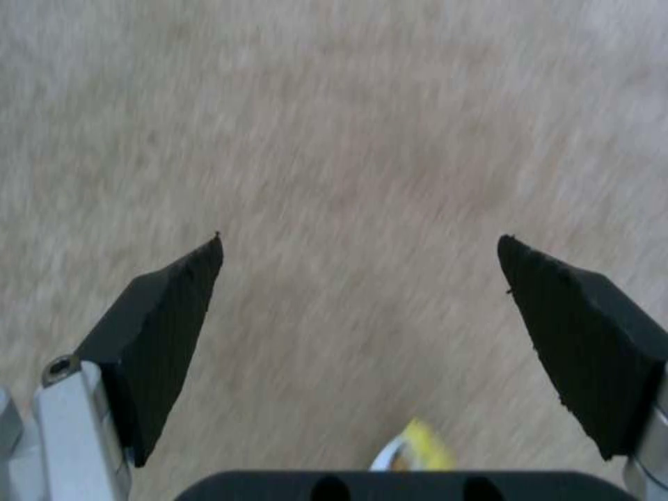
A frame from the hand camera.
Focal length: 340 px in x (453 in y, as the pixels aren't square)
How much further from the lens than the spot at (221, 189) is the spot at (196, 38) (millimeters)? Answer in JSON.
Answer: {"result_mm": 73}
distance from the spot at (418, 74) to the spot at (626, 67) (millimeters)? Answer in JSON.
Answer: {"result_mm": 188}
Q: distance between the spot at (537, 111) and the spot at (266, 102) (millimeters)? Answer in JSON.
Answer: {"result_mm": 225}
What is the distance between the camera and the spot at (626, 67) (millimeters)? Answer in JSON.
Answer: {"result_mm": 300}
